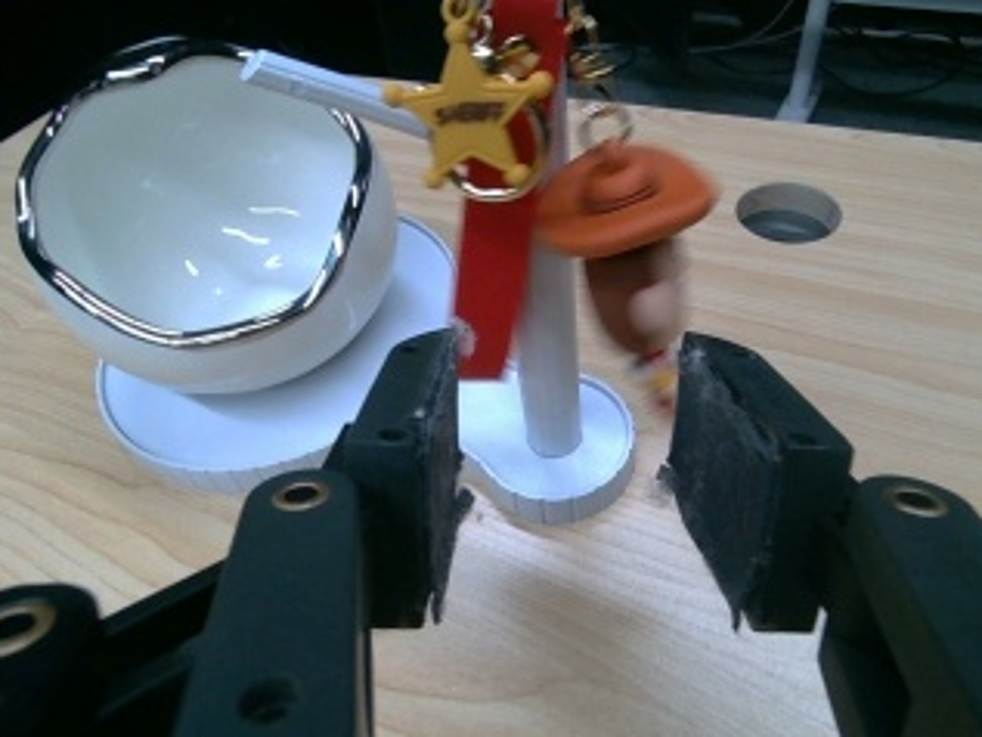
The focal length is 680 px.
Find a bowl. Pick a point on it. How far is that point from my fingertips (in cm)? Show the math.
Where the fingertips would meet: at (566, 404), depth ≈ 11.2 cm
Bowl: at (206, 202), depth ≈ 29.5 cm
Forward = object depth - fingertip depth = 29.5 - 11.2 = 18.3 cm
Right of the fingertips ≈ -14.4 cm
Down from the fingertips ≈ -7.8 cm
Distance = sqrt(forward^2 + right^2 + down^2) = sqrt(18.3^2 + (-14.4)^2 + (-7.8)^2) = 24.6 cm
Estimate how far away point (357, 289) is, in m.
0.248
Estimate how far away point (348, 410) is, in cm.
26.6
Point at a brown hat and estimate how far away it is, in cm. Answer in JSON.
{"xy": [627, 196], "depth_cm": 13.2}
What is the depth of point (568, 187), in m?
0.139
